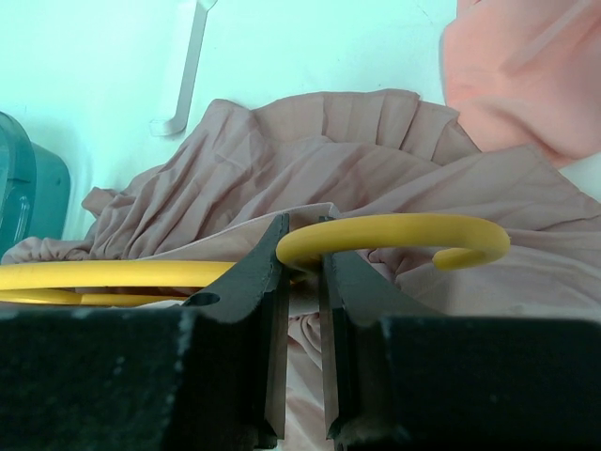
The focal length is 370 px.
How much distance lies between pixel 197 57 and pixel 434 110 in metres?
0.310

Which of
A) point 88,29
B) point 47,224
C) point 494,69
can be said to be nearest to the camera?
point 494,69

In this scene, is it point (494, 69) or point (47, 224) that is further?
point (47, 224)

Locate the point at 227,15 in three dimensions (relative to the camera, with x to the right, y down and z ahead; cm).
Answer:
(-11.1, -28.7, 49.4)

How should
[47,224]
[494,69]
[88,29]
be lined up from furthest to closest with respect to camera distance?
[88,29]
[47,224]
[494,69]

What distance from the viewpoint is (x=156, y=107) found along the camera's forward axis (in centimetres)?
48.9

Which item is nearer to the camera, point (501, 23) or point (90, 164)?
point (501, 23)

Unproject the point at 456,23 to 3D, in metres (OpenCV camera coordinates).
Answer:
(0.149, -0.201, 0.362)

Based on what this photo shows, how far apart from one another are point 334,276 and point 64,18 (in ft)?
2.716

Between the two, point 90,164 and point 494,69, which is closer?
point 494,69

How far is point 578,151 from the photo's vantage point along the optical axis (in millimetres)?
286

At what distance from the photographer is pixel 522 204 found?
29.5 centimetres

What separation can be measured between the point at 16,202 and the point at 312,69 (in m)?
0.358

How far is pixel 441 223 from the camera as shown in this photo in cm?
9.0

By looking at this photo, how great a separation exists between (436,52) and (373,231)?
0.351 meters

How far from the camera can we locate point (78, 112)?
553 mm

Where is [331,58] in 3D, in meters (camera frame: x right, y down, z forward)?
(0.026, -0.189, 0.415)

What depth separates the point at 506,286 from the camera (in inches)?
10.86

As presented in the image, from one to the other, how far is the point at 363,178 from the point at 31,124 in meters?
0.588

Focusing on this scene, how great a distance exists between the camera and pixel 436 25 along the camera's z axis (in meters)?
0.380

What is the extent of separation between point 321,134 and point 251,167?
76 millimetres

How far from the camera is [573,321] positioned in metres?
0.038

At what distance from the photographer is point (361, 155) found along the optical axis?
0.338 metres
